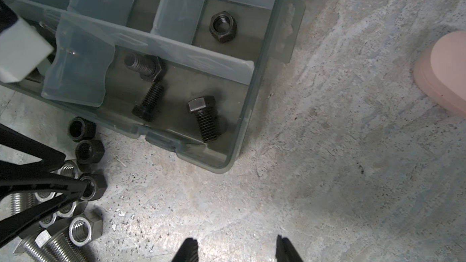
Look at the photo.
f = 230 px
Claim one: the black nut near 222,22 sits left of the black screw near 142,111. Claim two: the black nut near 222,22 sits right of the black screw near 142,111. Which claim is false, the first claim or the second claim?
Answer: the first claim
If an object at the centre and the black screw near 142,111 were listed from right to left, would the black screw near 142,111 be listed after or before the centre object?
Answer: after
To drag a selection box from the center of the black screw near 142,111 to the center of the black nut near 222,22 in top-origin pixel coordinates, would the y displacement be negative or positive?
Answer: negative
